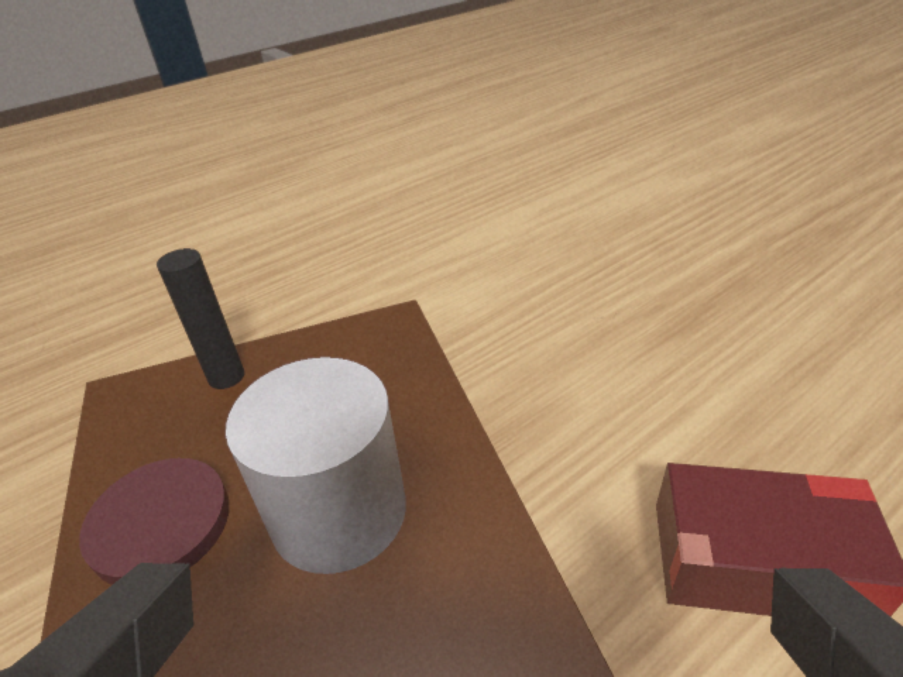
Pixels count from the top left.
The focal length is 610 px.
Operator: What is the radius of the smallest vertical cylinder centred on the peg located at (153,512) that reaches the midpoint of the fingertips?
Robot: 0.138m
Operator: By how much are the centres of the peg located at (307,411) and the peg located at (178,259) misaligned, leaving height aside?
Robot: 0.099m
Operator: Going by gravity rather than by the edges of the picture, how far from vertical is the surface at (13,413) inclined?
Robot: 90 degrees
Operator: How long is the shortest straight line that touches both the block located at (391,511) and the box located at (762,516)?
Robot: 0.035m
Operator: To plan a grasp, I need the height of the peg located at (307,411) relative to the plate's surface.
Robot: 0.053m
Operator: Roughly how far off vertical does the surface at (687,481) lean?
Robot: 90 degrees
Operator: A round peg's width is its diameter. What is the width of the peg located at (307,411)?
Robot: 0.050m
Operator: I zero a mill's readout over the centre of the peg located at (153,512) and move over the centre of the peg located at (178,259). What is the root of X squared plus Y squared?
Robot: 0.079m
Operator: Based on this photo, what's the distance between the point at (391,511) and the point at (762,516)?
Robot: 0.124m
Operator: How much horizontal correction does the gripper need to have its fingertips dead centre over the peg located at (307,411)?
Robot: 0.092m
